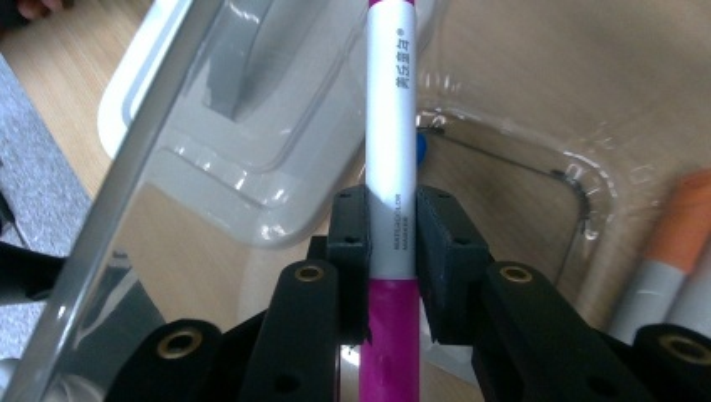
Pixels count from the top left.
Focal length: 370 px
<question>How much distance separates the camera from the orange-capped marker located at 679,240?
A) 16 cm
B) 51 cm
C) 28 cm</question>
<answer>A)</answer>
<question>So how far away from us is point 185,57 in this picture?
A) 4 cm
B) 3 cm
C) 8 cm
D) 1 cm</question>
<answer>C)</answer>
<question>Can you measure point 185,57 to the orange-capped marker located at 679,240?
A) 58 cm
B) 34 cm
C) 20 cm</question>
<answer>C)</answer>
